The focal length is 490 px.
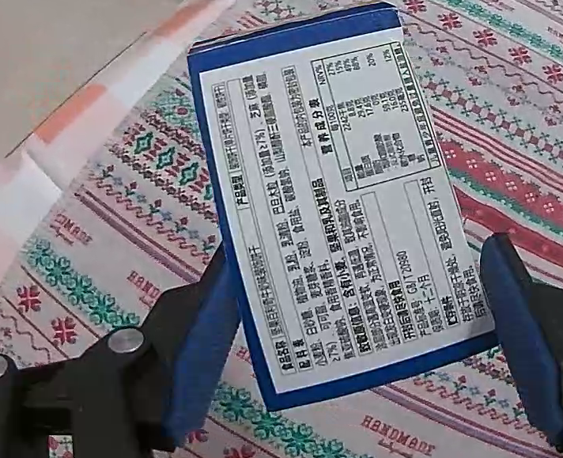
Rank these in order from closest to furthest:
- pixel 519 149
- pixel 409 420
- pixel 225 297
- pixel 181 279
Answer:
1. pixel 225 297
2. pixel 409 420
3. pixel 181 279
4. pixel 519 149

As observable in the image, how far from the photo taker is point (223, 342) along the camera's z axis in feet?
0.337

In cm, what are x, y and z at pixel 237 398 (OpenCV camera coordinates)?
(-2.4, 8.7, 23.8)

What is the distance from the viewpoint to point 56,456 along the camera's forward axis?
224 millimetres

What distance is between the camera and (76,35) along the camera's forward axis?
0.668 m

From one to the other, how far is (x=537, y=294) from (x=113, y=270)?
223 millimetres

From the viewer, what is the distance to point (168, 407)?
76 mm

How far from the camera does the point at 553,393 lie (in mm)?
68

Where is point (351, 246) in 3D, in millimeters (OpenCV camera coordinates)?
(16, 4, 109)

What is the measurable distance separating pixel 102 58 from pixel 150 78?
1.370ft

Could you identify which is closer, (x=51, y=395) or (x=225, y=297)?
(x=51, y=395)

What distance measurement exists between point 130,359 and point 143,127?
231mm

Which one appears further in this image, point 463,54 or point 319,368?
point 463,54

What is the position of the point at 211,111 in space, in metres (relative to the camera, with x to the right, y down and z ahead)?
(-0.017, -0.027, 0.114)

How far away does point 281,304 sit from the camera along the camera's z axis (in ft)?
0.359

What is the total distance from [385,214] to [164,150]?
203mm

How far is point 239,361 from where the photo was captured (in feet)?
0.806

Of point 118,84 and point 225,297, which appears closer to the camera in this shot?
point 225,297

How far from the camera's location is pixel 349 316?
10.8 centimetres

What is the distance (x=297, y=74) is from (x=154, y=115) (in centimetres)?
20.0

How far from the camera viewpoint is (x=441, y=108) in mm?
295

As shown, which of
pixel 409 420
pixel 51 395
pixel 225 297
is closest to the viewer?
pixel 51 395

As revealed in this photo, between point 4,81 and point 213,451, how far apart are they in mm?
659
